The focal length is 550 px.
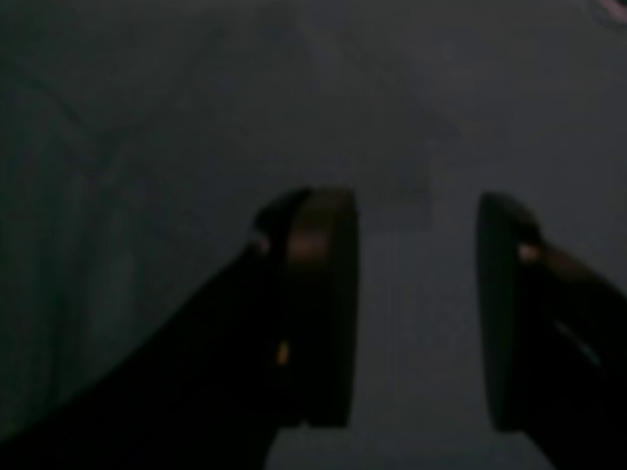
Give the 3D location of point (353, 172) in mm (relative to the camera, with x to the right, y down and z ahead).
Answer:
(19, -28, 250)

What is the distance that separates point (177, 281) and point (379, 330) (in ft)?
0.283

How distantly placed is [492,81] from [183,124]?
0.474 feet

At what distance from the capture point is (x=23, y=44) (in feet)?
0.917

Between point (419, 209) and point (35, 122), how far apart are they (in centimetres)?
17.2

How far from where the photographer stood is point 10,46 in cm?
28.0

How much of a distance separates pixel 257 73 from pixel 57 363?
0.489 ft

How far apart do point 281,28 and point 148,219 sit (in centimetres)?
10.9

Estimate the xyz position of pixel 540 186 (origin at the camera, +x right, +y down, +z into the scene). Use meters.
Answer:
(0.104, -0.023, 0.241)

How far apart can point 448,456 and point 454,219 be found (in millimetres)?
101

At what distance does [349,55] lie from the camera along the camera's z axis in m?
0.267

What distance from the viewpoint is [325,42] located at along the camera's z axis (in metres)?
0.270

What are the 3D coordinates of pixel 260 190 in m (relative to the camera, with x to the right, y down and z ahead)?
(-0.021, -0.019, 0.250)

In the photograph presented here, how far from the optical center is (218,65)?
270mm

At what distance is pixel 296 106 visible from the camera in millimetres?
261

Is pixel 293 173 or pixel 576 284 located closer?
pixel 576 284

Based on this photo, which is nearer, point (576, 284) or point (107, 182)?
point (576, 284)

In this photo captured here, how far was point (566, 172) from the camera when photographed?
0.242 m

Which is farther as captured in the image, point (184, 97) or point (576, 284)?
point (184, 97)

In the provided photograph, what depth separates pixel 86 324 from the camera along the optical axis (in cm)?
23.9

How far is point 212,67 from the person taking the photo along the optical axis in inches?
10.62
